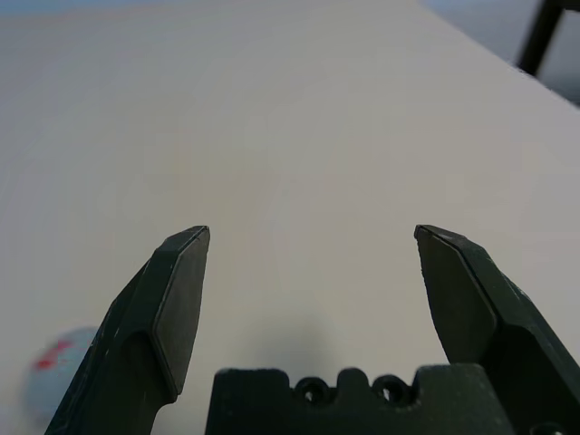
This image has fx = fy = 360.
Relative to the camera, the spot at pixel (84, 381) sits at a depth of 0.071 m.
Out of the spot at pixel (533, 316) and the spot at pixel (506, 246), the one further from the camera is the spot at pixel (506, 246).
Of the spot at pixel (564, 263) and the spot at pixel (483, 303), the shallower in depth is the spot at pixel (483, 303).
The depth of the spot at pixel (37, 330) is 0.223 m.
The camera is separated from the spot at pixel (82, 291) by 0.243 m.
